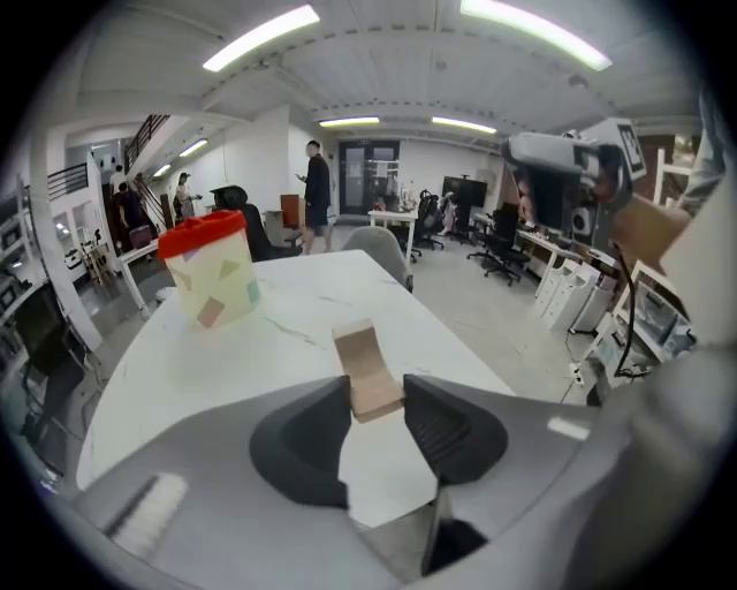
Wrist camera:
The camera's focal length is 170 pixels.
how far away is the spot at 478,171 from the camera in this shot Maybe 153.1 inches.
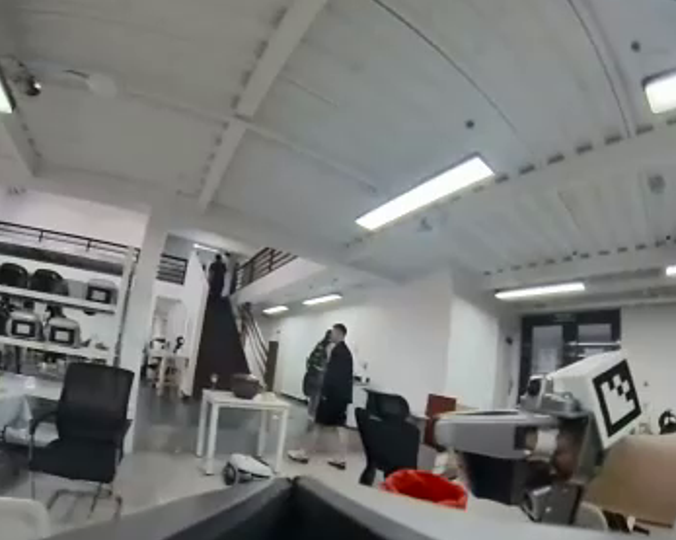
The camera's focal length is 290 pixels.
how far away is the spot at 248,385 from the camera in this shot Maybe 101.7 inches.
